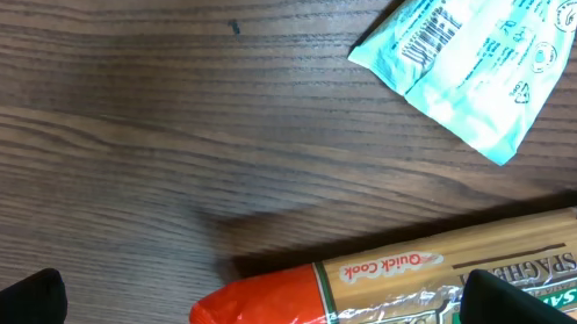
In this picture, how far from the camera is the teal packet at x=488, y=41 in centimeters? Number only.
16.5
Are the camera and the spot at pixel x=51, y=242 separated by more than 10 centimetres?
Yes
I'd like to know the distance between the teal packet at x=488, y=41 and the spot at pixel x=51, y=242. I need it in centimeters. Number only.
24.8
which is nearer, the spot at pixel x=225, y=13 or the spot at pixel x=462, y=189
spot at pixel x=225, y=13
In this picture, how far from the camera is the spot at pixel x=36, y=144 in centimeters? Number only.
19.0
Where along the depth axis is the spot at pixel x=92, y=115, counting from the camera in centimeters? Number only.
18.7
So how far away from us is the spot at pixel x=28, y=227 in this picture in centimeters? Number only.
20.6
